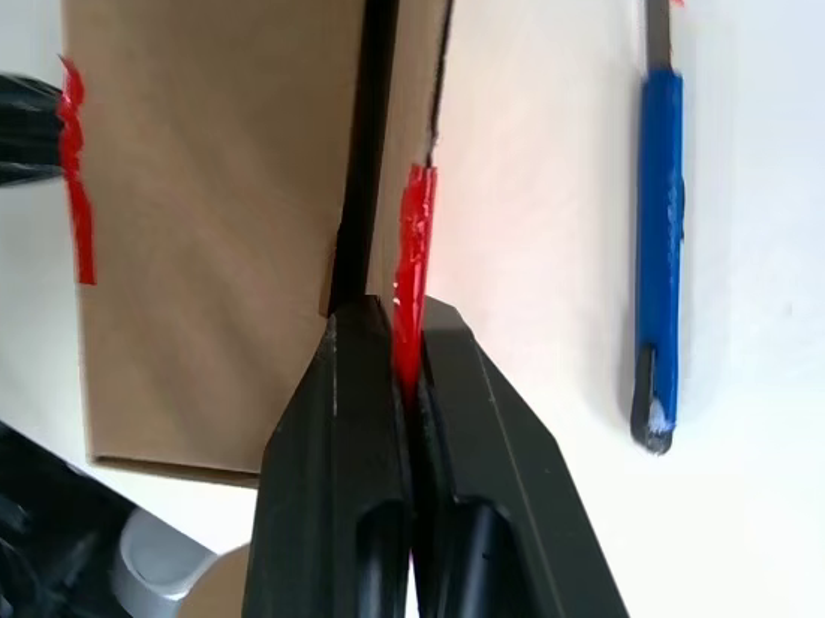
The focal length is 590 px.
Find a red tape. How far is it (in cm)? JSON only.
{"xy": [422, 180], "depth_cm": 7.6}
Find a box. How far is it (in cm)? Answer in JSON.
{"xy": [256, 41], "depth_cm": 10.0}
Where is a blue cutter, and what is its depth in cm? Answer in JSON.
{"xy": [662, 105], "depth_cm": 17.3}
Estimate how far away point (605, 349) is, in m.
0.19
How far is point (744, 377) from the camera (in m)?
0.18
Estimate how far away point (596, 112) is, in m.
0.18
